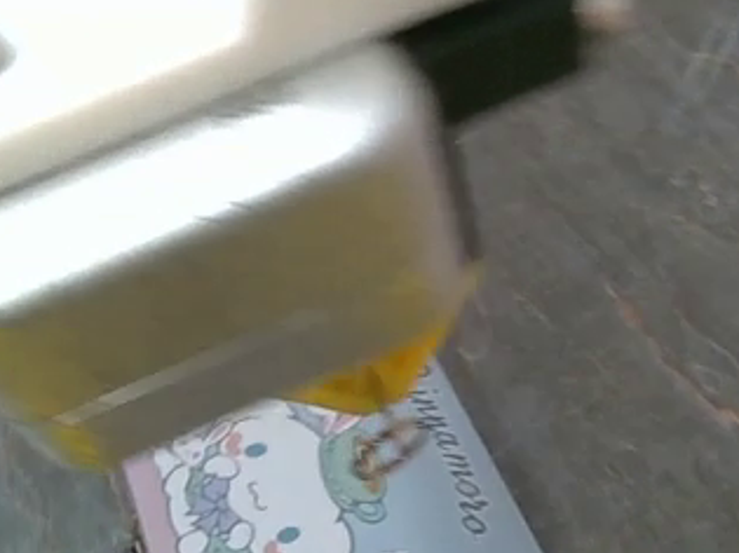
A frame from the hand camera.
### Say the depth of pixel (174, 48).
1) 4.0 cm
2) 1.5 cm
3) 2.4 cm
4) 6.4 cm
4) 6.4 cm

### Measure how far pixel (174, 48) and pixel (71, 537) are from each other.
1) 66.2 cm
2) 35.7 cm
2) 35.7 cm

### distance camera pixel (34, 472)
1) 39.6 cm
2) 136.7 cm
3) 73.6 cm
1) 39.6 cm

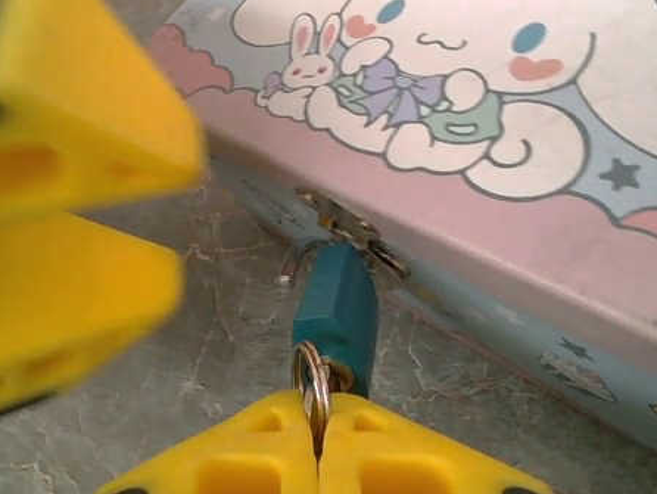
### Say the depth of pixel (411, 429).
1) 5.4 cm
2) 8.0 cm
2) 8.0 cm

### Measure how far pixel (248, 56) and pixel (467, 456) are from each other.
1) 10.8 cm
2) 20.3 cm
1) 10.8 cm

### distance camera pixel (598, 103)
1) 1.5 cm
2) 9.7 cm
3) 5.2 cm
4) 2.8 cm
2) 9.7 cm

